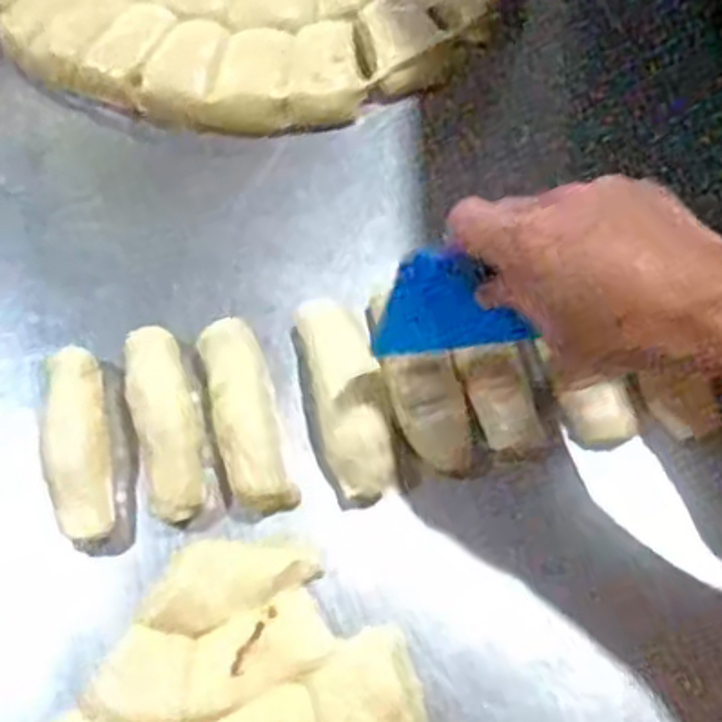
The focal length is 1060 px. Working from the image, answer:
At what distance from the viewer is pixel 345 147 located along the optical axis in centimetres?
60.8

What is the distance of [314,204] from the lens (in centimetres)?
60.3

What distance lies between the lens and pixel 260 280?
592 mm

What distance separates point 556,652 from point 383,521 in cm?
10.6

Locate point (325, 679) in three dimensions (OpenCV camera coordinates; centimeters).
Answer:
(-1.7, 15.0, 49.6)

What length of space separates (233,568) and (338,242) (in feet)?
0.633

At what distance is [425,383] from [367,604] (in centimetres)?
11.6

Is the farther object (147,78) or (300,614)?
(147,78)

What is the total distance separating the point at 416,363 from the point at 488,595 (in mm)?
123

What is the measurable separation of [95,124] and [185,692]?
337mm

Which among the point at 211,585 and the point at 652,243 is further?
the point at 211,585

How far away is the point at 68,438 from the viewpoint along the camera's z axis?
54.6 cm

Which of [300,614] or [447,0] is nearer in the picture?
[300,614]

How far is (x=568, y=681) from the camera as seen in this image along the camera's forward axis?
0.511m

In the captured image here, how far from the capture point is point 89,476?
1.788 ft

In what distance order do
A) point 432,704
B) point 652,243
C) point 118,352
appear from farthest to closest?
point 118,352, point 432,704, point 652,243

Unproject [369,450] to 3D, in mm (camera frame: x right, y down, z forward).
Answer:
(4, 46, 538)

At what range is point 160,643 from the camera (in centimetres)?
50.7

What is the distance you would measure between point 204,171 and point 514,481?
25.0 centimetres

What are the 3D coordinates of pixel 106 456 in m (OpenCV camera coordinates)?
(-0.133, 0.050, 0.552)

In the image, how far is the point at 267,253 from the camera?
59.6cm

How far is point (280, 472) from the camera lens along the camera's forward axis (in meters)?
0.542

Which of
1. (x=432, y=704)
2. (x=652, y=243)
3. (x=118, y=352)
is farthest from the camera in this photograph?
(x=118, y=352)
